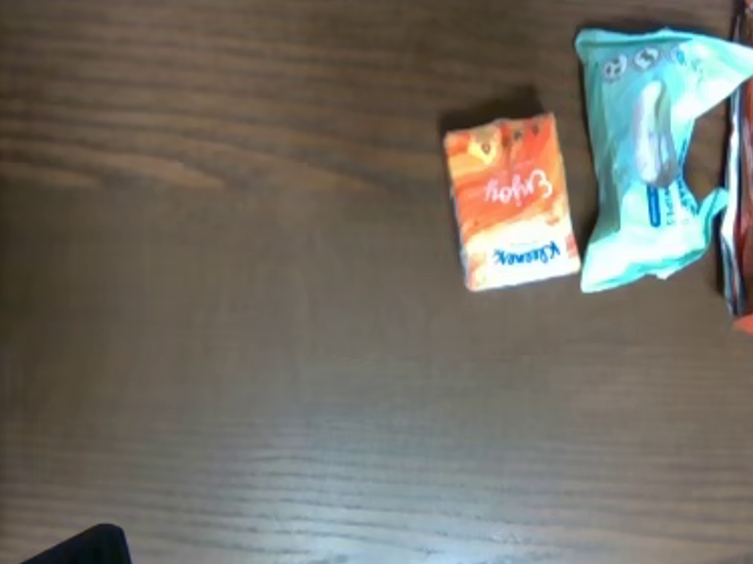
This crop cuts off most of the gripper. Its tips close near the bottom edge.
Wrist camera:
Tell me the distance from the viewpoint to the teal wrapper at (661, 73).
around 0.284 metres
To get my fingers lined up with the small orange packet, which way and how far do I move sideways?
right 0.027 metres
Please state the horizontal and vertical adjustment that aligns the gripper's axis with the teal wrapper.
right 0.096 metres / up 0.049 metres
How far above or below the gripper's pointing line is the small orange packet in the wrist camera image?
up 0.015 metres
